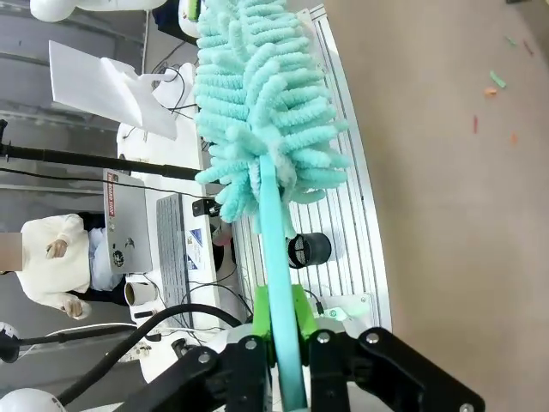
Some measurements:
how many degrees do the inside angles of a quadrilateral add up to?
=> 360 degrees
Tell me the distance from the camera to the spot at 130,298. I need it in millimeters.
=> 988 mm, roughly.
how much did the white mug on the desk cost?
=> can't tell from the photo
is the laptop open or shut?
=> the laptop is open.
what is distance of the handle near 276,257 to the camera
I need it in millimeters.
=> I'd say 138 mm.
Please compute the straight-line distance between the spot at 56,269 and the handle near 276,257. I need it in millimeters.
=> Just about 1606 mm.
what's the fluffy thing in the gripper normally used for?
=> it's normally used for dusting surfaces.
